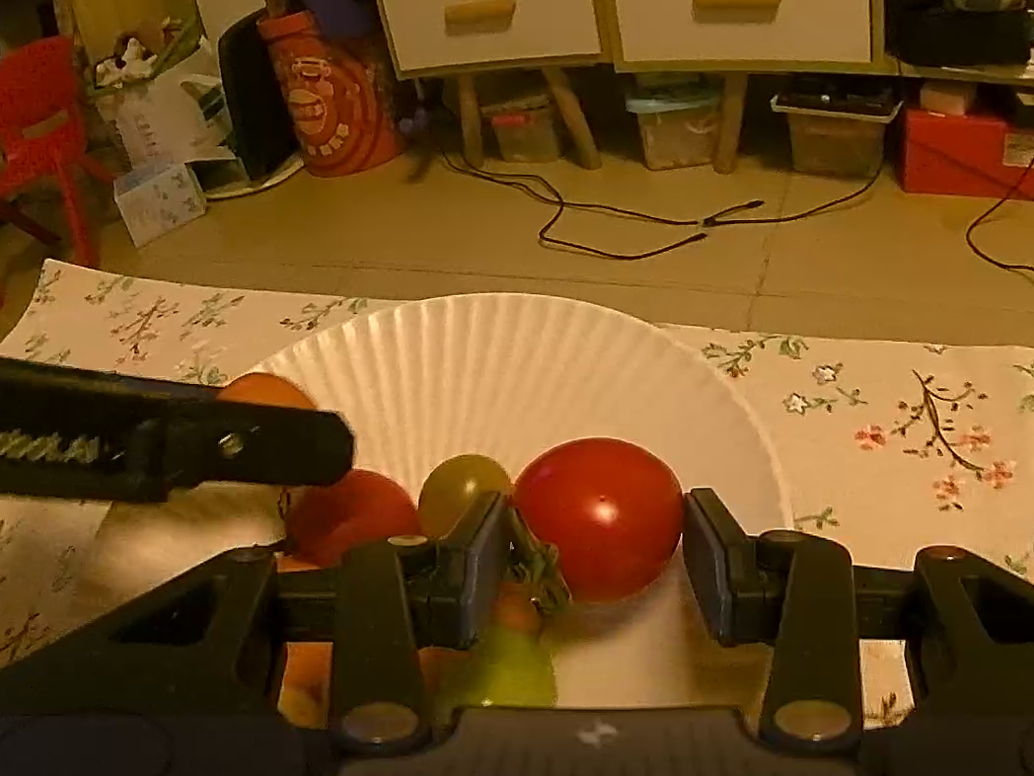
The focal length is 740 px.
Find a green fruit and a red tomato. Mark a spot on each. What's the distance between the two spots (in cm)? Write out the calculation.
Green fruit: pixel (449, 487), depth ≈ 19.9 cm
Red tomato: pixel (602, 501), depth ≈ 13.7 cm
Difference across the image ≈ 4.3 cm
Depth difference = 19.9 - 13.7 = 6.2 cm
Total distance = sqrt(difference across the image^2 + depth difference^2) = sqrt(4.3^2 + 6.2^2) = 7.5 cm
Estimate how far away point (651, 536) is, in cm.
13.7
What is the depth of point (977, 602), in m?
0.075
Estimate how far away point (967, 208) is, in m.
0.948
